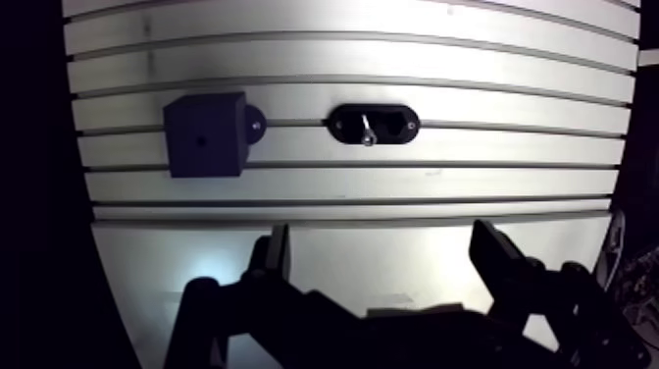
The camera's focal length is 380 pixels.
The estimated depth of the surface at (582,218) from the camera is 18.6 in.
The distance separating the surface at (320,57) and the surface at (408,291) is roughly 13.2 in.
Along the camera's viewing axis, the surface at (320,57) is 15.6 in out.
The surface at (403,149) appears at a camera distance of 17.3 in.
